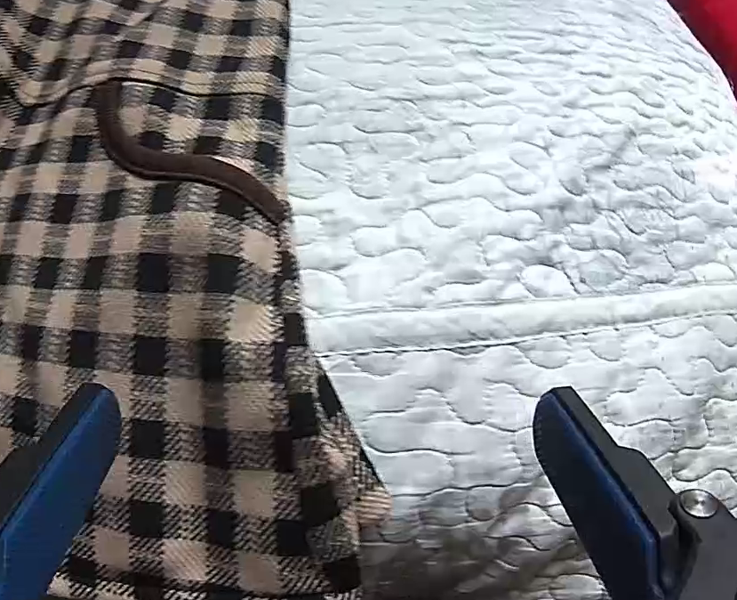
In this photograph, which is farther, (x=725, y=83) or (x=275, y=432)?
(x=725, y=83)

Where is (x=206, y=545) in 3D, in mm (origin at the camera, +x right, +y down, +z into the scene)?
(-51, 82, 162)

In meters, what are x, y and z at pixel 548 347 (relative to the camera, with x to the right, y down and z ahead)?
(0.072, 0.020, 0.210)

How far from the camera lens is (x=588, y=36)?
32.0 cm

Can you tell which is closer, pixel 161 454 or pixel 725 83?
pixel 161 454

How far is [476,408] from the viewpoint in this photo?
19.7 centimetres

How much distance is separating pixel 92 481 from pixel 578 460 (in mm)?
97

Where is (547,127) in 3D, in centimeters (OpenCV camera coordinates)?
(9.6, -8.8, 26.9)

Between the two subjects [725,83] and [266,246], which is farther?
[725,83]

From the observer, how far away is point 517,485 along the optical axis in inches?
7.47

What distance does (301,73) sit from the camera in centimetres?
27.2

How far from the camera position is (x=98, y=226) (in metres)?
0.195

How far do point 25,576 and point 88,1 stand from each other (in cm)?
31.3

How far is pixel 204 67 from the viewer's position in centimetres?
24.1

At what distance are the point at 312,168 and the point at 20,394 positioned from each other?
0.516ft

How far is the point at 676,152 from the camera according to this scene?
270mm

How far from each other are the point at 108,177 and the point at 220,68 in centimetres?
8.2

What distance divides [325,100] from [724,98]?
11.34 inches

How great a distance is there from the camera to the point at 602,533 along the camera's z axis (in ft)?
0.284

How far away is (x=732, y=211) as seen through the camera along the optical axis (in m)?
0.256

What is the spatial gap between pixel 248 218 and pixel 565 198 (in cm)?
14.9
